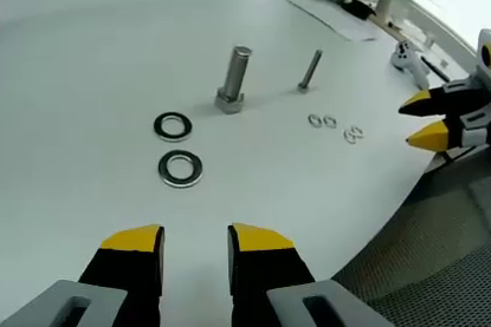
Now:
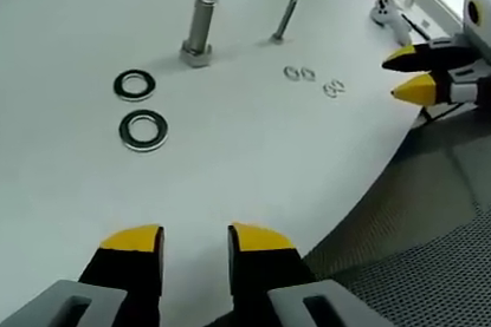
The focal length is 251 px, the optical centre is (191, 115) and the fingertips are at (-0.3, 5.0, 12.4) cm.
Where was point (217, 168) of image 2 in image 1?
[245, 206]
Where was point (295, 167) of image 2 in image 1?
[315, 206]
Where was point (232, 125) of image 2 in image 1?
[260, 168]
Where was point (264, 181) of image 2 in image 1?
[287, 218]
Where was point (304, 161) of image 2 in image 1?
[323, 201]
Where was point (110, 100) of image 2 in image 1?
[149, 139]
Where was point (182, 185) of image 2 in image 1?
[214, 220]
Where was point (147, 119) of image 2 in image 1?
[184, 159]
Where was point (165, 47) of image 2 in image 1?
[200, 92]
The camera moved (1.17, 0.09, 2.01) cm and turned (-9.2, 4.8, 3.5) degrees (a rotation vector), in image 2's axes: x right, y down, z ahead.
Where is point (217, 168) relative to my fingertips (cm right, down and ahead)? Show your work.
Same point in image 1: (245, 206)
Lens distortion: small
Without the rotation = (245, 206) rotated by (9.2, -4.8, -3.5) degrees = (225, 159)
Parallax in y = 159 - 168 = -9 px, too small to triangulate
Estimated depth: about 17.6 cm
Right of the camera = (x - centre x) * depth / focal length = (217 - 191) * 17.6 / 251 = 1.8 cm
Down from the camera = (y - centre y) * depth / focal length = (168 - 115) * 17.6 / 251 = 3.7 cm
From the fingertips = (right, down, depth) - fingertips = (1.8, 3.7, 17.6) - (-0.3, 5.0, 12.4) = (2.1, -1.3, 5.2) cm
Would closing now pinch that exact spot? no
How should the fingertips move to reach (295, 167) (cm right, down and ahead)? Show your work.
Same point in image 1: (315, 206)
Lens distortion: too large to triangulate
Estimated depth: about 18.6 cm
Right of the camera: about 8.3 cm
Down from the camera: about 4.1 cm
From the fingertips = (right, down, depth) - fingertips = (8.3, 4.1, 18.6) - (-0.3, 5.0, 12.4) = (8.6, -0.9, 6.2) cm
Would closing now pinch that exact spot? no
